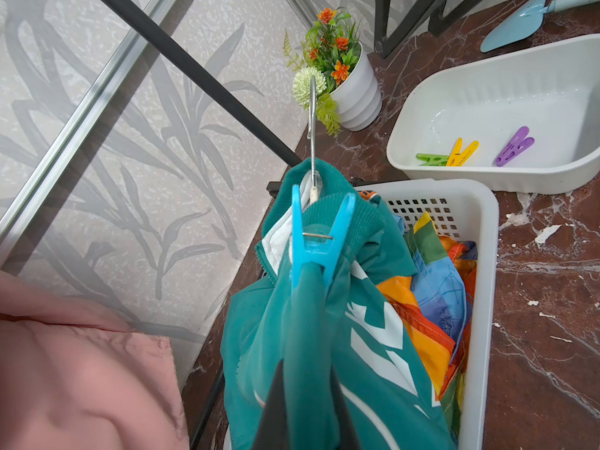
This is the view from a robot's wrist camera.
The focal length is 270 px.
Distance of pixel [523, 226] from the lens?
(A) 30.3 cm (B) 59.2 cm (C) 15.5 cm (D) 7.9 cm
(A)
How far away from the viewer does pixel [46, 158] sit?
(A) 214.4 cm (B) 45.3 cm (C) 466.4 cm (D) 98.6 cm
(B)
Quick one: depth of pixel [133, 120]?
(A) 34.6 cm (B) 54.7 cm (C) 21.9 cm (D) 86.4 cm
(B)
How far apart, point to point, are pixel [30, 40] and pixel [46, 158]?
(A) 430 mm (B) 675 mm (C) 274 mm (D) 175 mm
(D)
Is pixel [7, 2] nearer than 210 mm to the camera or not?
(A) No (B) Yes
(A)
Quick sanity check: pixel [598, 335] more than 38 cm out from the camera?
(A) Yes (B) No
(B)
